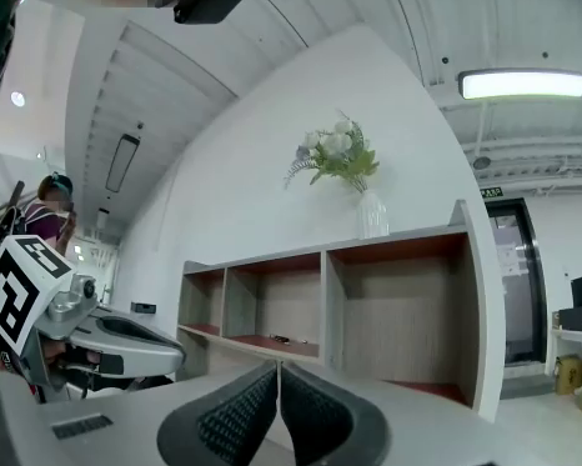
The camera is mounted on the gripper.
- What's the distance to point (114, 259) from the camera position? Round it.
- 335 centimetres
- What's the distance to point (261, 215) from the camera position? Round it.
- 74 centimetres
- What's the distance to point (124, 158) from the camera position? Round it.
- 161 centimetres
